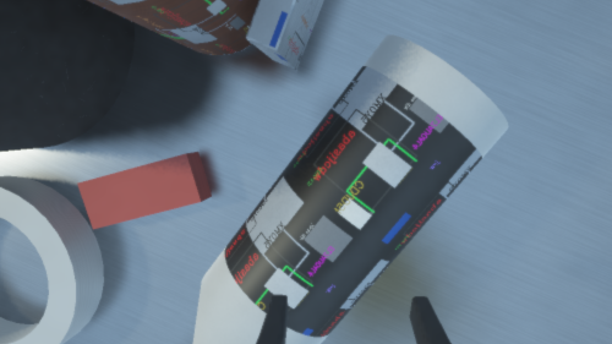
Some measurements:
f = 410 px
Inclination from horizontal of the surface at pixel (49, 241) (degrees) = 0
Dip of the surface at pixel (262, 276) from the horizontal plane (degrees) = 20
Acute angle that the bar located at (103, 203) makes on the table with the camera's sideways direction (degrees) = 15
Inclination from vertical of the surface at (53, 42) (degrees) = 1
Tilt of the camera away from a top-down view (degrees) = 9
